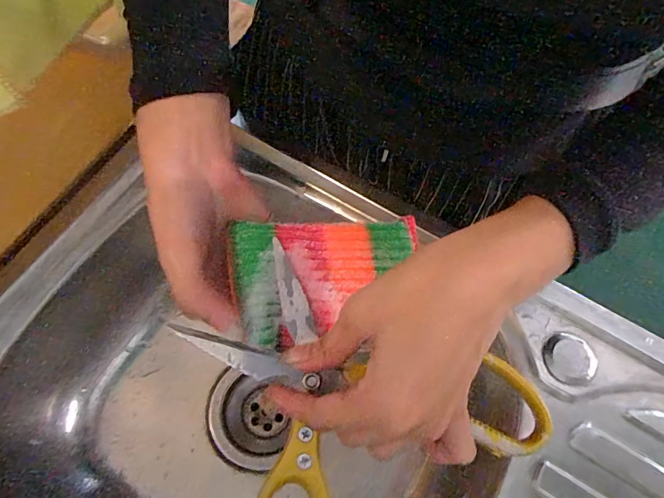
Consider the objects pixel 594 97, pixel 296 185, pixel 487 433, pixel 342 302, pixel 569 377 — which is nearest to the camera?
pixel 487 433

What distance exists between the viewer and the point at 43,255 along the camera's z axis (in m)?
0.36

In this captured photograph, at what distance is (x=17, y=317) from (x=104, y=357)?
3.62 inches

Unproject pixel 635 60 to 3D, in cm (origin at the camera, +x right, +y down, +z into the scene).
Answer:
(18.4, -11.4, 27.5)

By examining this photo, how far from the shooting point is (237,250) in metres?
0.26

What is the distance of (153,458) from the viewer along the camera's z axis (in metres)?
0.42

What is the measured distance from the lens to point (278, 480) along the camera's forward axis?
0.729ft

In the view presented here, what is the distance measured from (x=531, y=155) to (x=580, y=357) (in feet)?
0.51

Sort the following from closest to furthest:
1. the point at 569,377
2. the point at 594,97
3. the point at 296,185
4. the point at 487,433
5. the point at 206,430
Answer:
the point at 487,433, the point at 594,97, the point at 569,377, the point at 296,185, the point at 206,430

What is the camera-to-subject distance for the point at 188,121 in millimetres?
268

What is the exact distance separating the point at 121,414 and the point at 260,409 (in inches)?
5.16

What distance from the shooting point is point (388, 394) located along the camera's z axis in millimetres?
187

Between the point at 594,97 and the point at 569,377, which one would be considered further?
the point at 569,377

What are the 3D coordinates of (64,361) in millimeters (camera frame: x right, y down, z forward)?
(-233, 98, 395)

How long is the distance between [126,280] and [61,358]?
0.08m

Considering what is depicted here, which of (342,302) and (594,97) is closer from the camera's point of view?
(342,302)

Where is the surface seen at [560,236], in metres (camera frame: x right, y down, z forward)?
(0.097, -0.005, 0.192)

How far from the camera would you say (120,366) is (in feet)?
1.43

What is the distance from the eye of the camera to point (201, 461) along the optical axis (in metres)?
0.43

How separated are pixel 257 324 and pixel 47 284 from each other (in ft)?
0.72

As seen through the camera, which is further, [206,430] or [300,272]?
[206,430]

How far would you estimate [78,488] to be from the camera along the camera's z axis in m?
0.39

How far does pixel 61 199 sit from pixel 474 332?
14.24 inches
